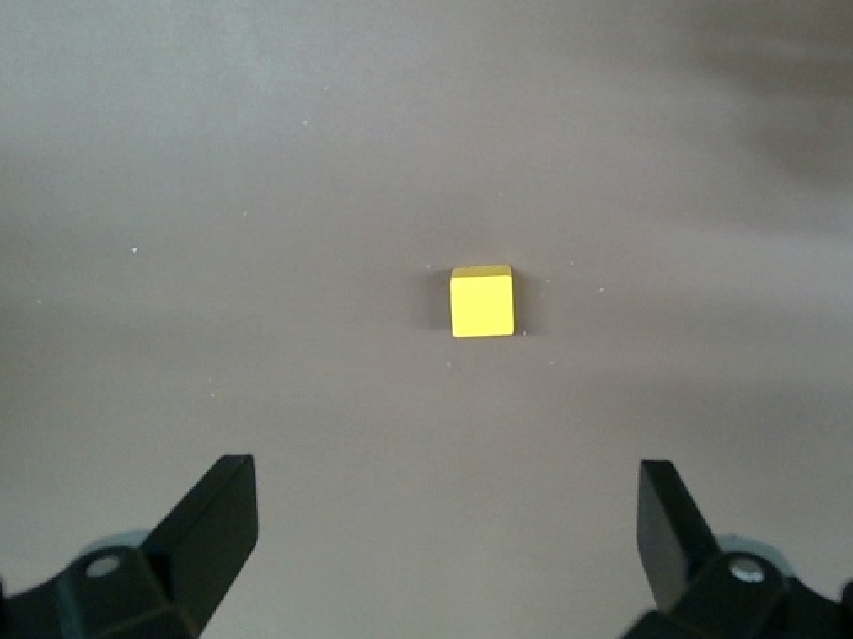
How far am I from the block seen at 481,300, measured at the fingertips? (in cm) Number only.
36.0
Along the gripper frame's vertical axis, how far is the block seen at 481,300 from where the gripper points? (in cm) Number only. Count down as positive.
3.2
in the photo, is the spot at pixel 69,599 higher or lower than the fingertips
lower
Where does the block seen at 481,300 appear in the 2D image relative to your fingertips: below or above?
above
